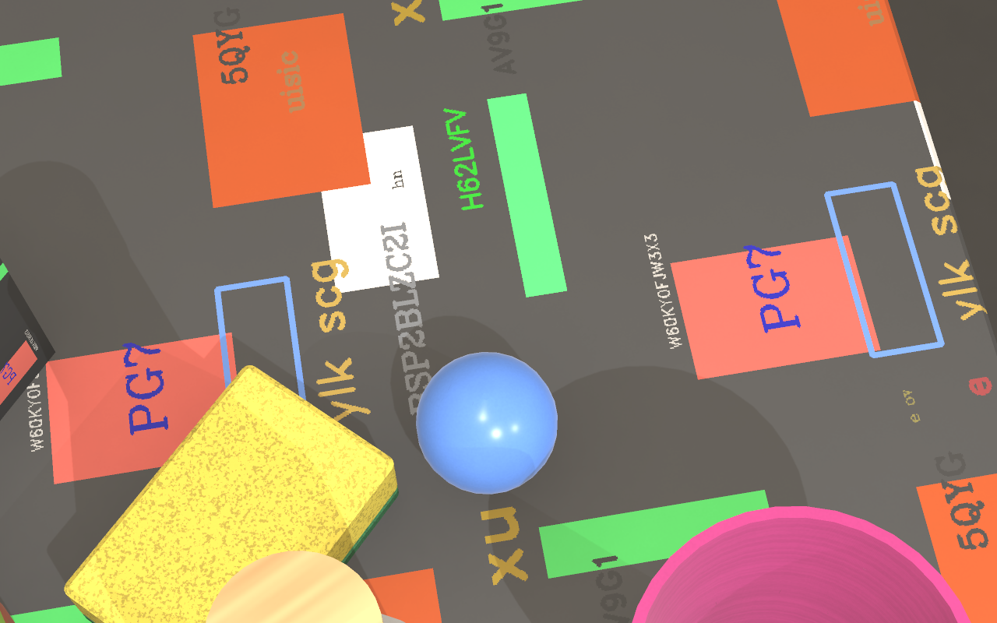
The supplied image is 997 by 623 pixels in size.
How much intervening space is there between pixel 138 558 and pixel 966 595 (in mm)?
246

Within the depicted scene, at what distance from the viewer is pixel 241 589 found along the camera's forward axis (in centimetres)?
29.6

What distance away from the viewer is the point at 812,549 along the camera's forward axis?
0.45 meters

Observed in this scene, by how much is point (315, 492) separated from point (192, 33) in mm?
189

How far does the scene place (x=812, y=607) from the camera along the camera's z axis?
1.574ft

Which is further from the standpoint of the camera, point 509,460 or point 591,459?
point 591,459

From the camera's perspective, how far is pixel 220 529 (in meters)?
0.51

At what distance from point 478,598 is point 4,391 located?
6.33 inches

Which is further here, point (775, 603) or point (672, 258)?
point (672, 258)

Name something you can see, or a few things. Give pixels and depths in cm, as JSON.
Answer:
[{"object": "sponge", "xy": [235, 506], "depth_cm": 51.4}]

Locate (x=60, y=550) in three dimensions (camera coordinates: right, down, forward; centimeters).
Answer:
(-13.4, 7.3, 53.8)

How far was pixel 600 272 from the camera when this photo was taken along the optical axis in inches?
22.72

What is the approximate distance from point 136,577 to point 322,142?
16.9cm

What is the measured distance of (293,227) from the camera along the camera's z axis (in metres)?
0.58

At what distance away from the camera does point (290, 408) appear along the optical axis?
0.53 metres

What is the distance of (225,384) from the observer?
56.1cm

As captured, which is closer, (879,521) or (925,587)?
(925,587)

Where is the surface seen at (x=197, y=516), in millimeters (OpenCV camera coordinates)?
(-88, 60, 512)
